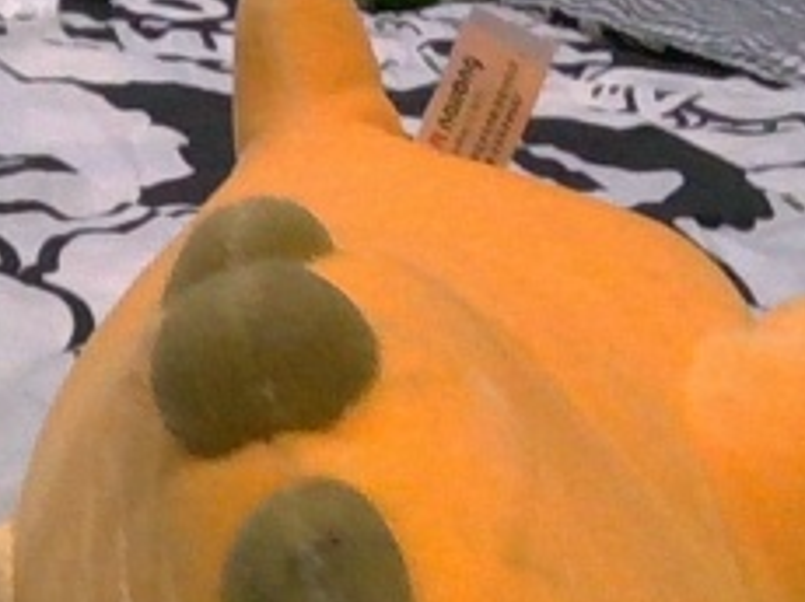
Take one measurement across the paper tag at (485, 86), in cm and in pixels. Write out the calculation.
True size ≈ 2.1 cm
Edges: (446, 70), (534, 107)
Size in the image = √((534 − 446)² + (107 − 70)²) = 95 px
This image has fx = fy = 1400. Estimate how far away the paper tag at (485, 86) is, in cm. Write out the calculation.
Depth = focal length × true size ÷ size in the image = 1400 × 2.1 ÷ 95 = 30.9 cm
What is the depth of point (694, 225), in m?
0.655
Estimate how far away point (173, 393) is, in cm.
13.4
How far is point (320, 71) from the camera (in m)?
0.288
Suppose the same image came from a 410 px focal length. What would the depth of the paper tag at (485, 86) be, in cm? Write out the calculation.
Depth = focal length × true size ÷ size in the image = 410 × 2.1 ÷ 95 = 9.1 cm
